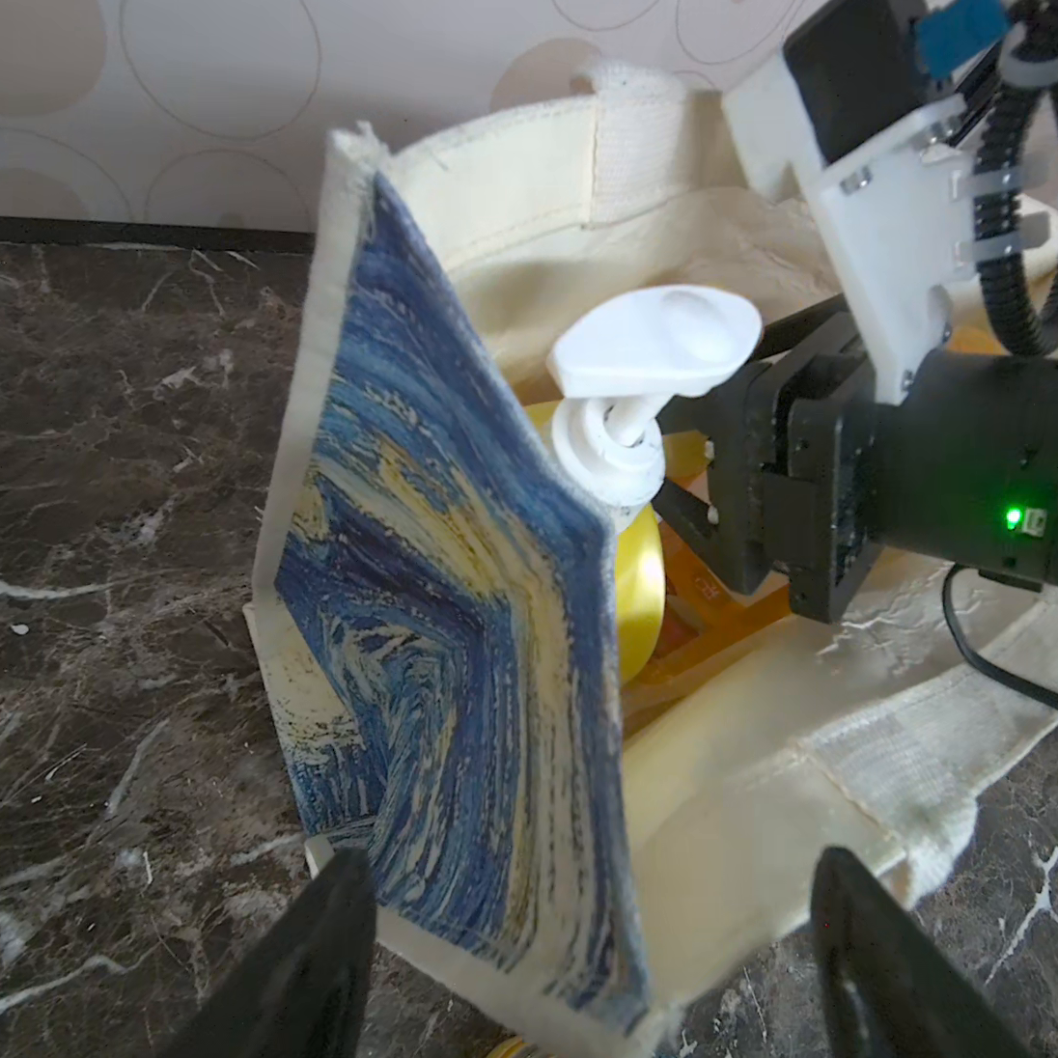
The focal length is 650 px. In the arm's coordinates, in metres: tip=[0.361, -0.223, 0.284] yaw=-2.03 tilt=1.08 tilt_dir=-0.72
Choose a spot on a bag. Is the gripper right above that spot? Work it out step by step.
Bag: pixel (590, 869)
Where the gripper would land: (573, 886)
Gap right in the image ≈ 0.002 m
Gap up in the image ≈ 0.002 m
Image right, in the arm's axes = (cos(yaw), sin(yaw)) = (cos(-2.03), sin(-2.03)) = (-0.443, -0.896)
Image up, in the arm's axes = (-sin(yaw), cos(yaw)) = (0.896, -0.443)
Move = gap right * image right + gap up * image up = 0.002 * (-0.443, -0.896) + 0.002 * (0.896, -0.443) = (0.001, -0.003) m
New position = tip + move = (0.361, -0.223) + (0.001, -0.003) = (0.362, -0.226) m
Distance to move = sqrt(0.001^2 + (-0.003)^2) = 0.003 m
Lined up (within 0.02 m)? 0.003 < 0.02, so yes
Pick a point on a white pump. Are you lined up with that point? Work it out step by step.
White pump: pixel (660, 342)
Where the gripper would land: (573, 886)
Gap right in the image ≈ 0.008 m
Gap up in the image ≈ 0.090 m
Image right, in the arm's axes = (cos(yaw), sin(yaw)) = (cos(-2.03), sin(-2.03)) = (-0.443, -0.896)
Image up, in the arm's axes = (-sin(yaw), cos(yaw)) = (0.896, -0.443)
Move = gap right * image right + gap up * image up = 0.008 * (-0.443, -0.896) + 0.090 * (0.896, -0.443) = (0.077, -0.047) m
New position = tip + move = (0.361, -0.223) + (0.077, -0.047) = (0.438, -0.270) m
Distance to move = sqrt(0.077^2 + (-0.047)^2) = 0.090 m
Lined up (within 0.02 m)? 0.090 >= 0.02, so no
